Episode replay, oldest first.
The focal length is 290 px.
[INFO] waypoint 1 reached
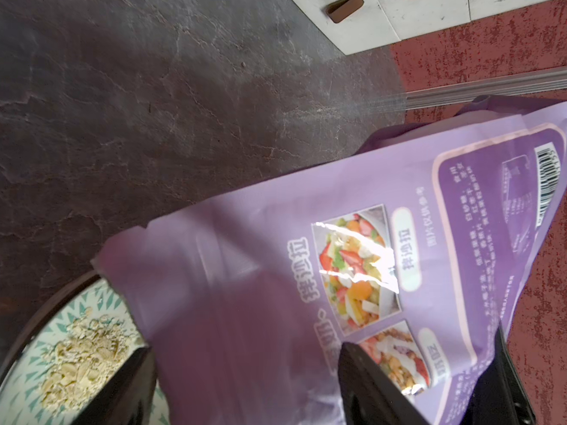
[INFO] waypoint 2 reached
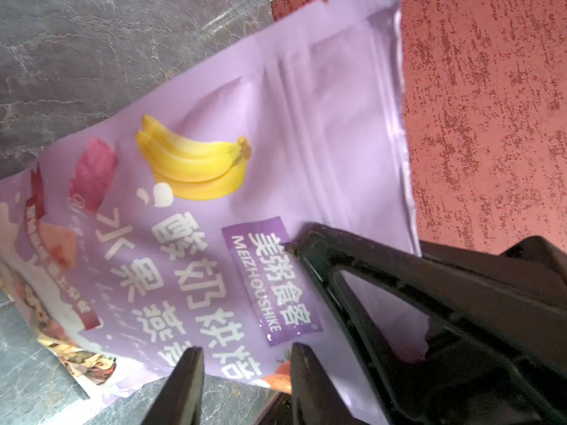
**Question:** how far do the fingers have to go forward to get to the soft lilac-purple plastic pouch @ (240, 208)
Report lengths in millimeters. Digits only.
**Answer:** 32

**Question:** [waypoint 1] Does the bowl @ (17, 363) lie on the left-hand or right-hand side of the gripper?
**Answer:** left

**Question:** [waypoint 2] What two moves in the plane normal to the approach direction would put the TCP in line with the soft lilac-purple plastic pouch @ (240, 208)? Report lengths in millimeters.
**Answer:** left 3, then up 36

